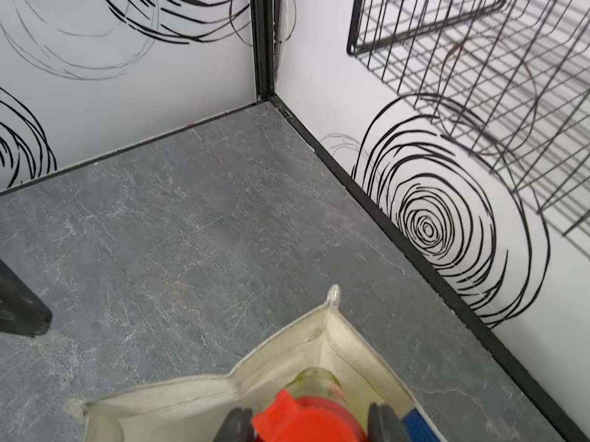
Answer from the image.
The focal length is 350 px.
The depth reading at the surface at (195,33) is 0.605 metres.
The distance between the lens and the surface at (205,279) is 0.469 metres.
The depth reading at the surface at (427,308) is 0.453 metres.
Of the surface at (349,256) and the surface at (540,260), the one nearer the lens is the surface at (540,260).
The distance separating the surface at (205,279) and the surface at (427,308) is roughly 0.294 metres.
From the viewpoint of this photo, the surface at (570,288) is 0.355 metres away.
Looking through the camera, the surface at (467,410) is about 0.384 metres away.
